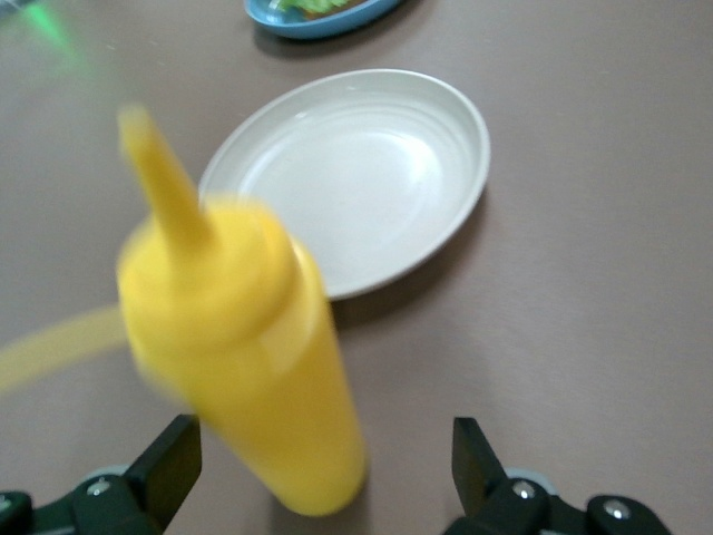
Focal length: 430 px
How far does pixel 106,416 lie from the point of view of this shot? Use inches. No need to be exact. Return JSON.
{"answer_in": 10}
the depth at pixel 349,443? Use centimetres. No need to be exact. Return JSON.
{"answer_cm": 16}
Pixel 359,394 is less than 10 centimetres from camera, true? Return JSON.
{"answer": false}
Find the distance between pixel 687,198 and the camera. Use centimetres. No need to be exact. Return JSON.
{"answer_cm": 23}
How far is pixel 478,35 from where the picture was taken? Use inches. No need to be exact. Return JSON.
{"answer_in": 14}
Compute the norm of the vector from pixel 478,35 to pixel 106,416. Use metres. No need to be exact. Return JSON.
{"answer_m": 0.40}
